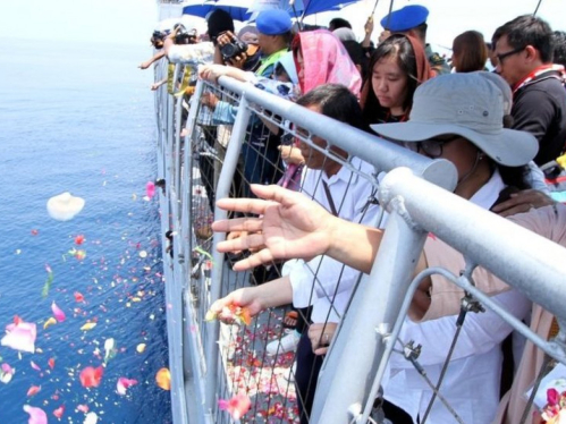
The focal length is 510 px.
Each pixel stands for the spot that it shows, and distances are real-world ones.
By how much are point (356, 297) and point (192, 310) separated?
1777mm

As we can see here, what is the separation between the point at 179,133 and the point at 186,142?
397 millimetres

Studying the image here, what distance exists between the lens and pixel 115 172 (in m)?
9.46

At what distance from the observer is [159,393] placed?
378 cm

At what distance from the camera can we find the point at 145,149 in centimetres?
1139

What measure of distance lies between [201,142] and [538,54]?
184 cm

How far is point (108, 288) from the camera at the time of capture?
522 cm

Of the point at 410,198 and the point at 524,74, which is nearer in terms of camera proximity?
the point at 410,198

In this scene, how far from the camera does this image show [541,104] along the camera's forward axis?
6.72 ft

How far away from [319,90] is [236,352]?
1.24 meters

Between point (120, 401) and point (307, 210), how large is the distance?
342cm

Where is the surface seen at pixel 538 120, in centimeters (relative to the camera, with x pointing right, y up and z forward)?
(103, 37, 204)

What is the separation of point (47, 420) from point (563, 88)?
3506 millimetres

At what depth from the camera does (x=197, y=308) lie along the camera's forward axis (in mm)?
2541

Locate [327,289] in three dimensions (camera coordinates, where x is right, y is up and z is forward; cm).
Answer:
(12, -21, 137)

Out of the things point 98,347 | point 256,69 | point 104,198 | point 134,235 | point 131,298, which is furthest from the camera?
point 104,198

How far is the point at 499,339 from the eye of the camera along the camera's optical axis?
110 cm

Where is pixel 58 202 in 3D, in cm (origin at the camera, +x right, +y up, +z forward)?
(-188, 8, 436)

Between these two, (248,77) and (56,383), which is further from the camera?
(56,383)

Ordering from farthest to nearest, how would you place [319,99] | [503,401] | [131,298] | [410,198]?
[131,298] → [319,99] → [503,401] → [410,198]

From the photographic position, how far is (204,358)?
222 centimetres

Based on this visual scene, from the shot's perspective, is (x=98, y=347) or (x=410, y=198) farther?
(x=98, y=347)

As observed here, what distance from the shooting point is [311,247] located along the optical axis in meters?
0.80
